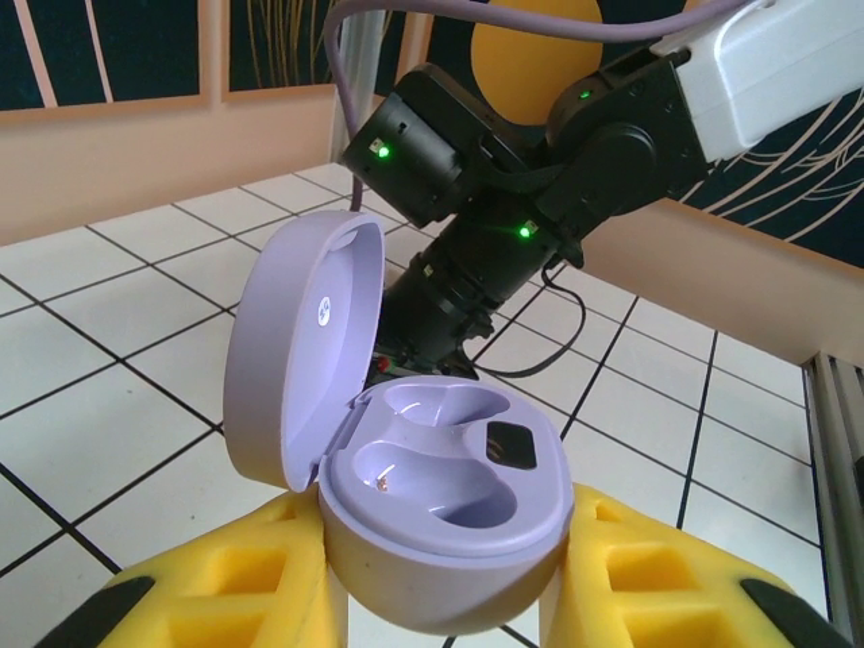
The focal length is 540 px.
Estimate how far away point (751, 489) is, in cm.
42.9
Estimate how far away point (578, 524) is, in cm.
7.4
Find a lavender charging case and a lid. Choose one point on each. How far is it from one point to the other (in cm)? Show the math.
Lavender charging case: pixel (446, 486), depth ≈ 8.3 cm
Lid: pixel (294, 290), depth ≈ 6.5 cm
Gap in the image plane ≈ 3.5 cm
Depth gap = 8.3 - 6.5 = 1.8 cm
Total distance = √(gap in the image plane² + depth gap²) = √(3.5² + 1.8²) = 3.9 cm
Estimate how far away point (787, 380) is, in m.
0.587
